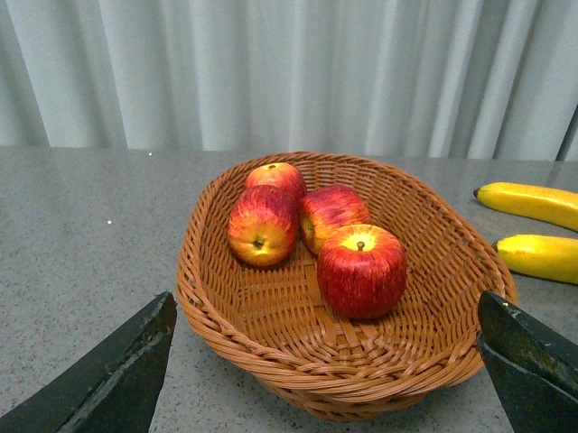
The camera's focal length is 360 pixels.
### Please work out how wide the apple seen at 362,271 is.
Approximately 6.3 cm

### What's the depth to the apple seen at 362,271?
Approximately 24.4 cm

